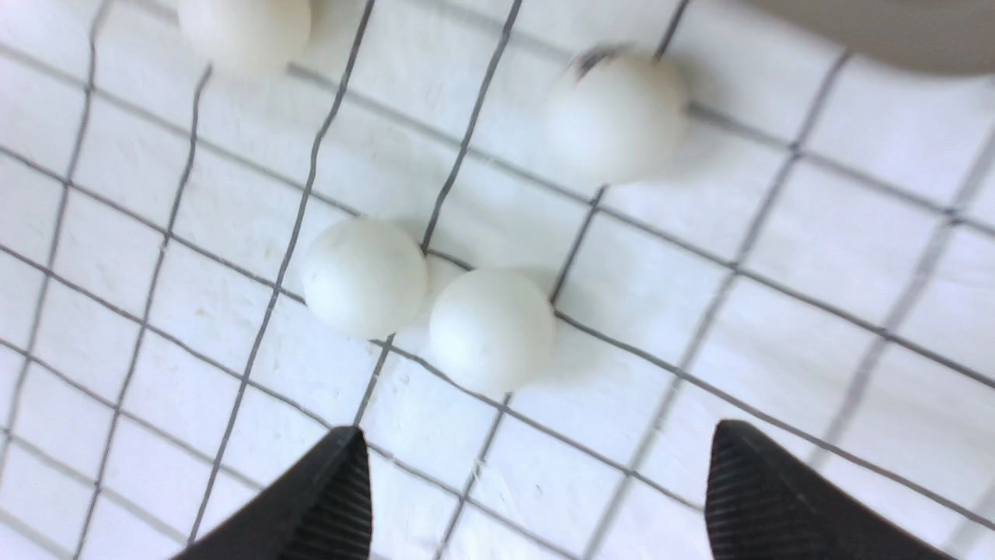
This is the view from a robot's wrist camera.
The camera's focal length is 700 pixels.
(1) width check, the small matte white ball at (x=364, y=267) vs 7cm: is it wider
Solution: no
